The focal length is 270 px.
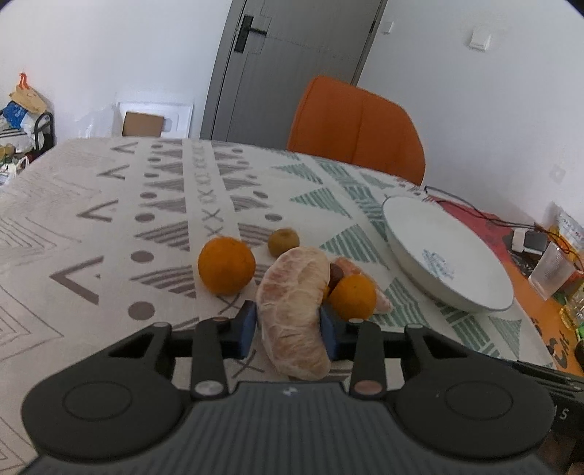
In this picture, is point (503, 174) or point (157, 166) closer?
point (157, 166)

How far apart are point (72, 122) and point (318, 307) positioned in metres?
1.806

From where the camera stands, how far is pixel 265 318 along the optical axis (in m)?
0.139

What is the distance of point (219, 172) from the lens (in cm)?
32.8

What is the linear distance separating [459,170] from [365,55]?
3.432 ft

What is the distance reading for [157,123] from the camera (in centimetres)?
130.4

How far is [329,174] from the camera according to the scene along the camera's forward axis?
1.393ft

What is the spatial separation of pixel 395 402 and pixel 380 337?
0.120 ft

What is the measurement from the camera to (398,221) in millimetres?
319

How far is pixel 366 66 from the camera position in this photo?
1.406m

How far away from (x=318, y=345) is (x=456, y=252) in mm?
304

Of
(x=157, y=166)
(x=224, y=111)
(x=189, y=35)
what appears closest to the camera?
(x=157, y=166)

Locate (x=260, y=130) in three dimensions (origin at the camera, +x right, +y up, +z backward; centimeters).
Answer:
(-18.0, 69.5, -157.0)

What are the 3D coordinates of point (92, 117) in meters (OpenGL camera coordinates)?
(-1.042, 0.671, -1.040)

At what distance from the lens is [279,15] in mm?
1115

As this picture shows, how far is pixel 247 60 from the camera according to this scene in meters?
1.261

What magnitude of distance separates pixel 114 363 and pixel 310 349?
0.305 ft

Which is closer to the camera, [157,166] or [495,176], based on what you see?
[157,166]

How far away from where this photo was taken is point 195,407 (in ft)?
0.166

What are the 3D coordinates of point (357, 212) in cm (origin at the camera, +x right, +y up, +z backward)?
(8.9, 4.0, -34.5)

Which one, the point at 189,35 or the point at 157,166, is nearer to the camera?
the point at 157,166

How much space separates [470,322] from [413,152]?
0.670 meters

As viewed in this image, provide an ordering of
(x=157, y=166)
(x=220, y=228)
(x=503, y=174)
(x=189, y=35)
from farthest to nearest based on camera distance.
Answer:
(x=189, y=35) > (x=503, y=174) > (x=157, y=166) > (x=220, y=228)
